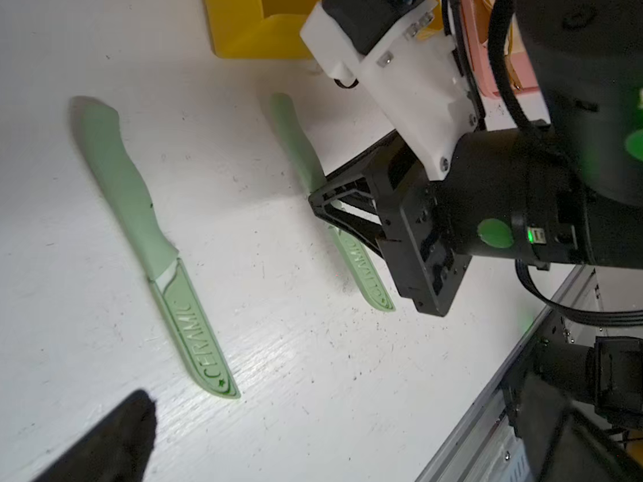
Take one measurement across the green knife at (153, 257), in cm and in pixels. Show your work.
Real size ~ 16.5 cm
Endpoints: (84, 98), (213, 393)
Size in pixels = sqrt((213 - 84)**2 + (393 - 98)**2) = 322 px
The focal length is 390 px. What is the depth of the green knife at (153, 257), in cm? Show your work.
Depth = focal length * real size / size in pixels = 390 * 16.5 / 322 = 20.0 cm
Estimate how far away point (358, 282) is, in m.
0.29
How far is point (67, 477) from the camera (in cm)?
6.7
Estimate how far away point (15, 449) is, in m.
0.17
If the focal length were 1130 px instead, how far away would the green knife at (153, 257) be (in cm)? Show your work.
Depth = focal length * real size / size in pixels = 1130 * 16.5 / 322 = 57.9 cm
